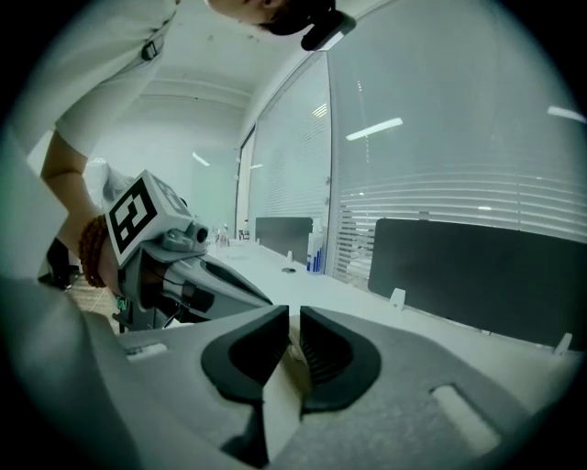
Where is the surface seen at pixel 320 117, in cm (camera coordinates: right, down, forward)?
(14.4, -64.9, 63.1)

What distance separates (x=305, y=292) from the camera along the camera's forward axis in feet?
1.49

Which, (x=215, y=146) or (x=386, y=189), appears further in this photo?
(x=215, y=146)

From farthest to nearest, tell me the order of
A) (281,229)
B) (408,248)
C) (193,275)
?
(281,229)
(408,248)
(193,275)

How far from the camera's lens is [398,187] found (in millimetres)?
370

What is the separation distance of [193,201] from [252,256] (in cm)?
206.7

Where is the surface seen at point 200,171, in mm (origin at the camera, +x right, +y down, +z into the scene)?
(-1697, -1135, 2081)

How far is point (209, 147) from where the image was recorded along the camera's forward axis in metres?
2.10

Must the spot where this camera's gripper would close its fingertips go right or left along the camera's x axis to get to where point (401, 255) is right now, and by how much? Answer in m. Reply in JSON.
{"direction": "right", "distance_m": 0.310}

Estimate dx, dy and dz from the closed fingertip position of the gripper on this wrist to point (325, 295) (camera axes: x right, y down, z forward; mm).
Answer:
(109, 151, 328)

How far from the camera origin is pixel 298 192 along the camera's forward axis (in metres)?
0.81

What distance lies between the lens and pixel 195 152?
200.0cm

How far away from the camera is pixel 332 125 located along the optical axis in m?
0.57

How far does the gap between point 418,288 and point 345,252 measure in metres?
0.30

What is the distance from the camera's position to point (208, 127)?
2.02m

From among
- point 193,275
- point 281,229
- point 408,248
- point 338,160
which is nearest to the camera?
point 193,275

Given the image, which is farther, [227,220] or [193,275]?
[227,220]

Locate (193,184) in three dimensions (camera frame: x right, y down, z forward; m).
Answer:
(-1.801, -0.890, 2.050)

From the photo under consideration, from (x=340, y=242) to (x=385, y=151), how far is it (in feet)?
1.30

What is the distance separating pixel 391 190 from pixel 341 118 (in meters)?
0.44

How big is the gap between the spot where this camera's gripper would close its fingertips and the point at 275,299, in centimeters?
33.3

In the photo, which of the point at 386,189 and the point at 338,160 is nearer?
the point at 386,189

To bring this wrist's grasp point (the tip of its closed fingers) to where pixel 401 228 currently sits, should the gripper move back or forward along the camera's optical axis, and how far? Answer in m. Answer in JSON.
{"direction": "forward", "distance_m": 0.228}

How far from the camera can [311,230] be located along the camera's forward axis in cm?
67.3

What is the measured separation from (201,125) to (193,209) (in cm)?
168.1

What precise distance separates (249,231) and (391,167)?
4.600ft

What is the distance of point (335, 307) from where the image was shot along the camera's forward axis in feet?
1.18
